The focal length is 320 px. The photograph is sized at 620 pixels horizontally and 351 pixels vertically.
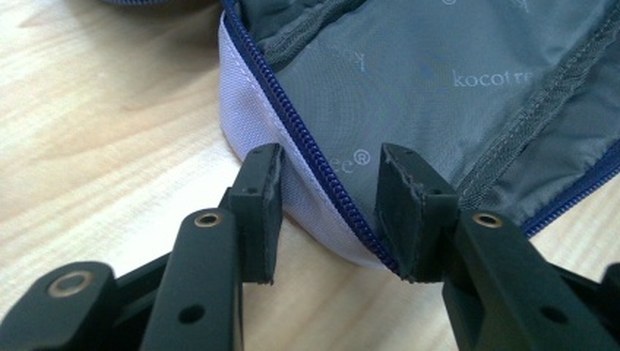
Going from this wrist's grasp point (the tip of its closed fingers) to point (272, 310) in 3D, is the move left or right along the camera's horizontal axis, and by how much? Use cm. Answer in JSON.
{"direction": "left", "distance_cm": 2.2}

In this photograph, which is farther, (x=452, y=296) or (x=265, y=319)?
(x=265, y=319)

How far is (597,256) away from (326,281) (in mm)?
112

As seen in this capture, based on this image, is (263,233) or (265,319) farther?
(265,319)

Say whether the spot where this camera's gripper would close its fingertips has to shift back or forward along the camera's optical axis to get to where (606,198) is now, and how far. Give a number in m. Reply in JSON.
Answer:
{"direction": "forward", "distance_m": 0.026}

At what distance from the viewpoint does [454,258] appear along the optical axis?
0.071 m

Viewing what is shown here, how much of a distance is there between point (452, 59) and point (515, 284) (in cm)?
10.6

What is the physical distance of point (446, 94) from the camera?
124 mm

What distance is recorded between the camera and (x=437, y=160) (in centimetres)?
11.0

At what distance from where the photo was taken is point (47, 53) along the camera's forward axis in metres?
0.122

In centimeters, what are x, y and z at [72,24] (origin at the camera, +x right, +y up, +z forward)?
(-9.7, 6.2, 12.8)

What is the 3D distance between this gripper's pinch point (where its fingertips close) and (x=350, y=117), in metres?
0.023

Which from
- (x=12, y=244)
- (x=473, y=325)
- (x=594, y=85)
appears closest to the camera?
(x=473, y=325)

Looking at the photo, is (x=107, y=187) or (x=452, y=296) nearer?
(x=452, y=296)

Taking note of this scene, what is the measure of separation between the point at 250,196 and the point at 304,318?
0.187 feet

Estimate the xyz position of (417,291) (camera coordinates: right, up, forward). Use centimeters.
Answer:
(3.9, -4.2, 11.4)

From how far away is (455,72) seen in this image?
5.10 inches

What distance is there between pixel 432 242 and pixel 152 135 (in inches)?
4.04

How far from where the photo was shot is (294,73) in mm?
115

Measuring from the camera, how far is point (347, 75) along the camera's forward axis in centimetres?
12.0

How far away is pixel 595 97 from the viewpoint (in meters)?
0.124

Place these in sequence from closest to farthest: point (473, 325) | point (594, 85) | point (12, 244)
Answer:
point (473, 325), point (12, 244), point (594, 85)

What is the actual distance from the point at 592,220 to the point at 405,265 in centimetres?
10.9

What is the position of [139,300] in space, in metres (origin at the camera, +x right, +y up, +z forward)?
(-0.034, -0.025, 0.063)

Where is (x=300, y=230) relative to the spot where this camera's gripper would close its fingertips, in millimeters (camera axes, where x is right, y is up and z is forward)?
(-13, -18, 3)

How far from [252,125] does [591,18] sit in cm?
17.1

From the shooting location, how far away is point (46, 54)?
0.122 meters
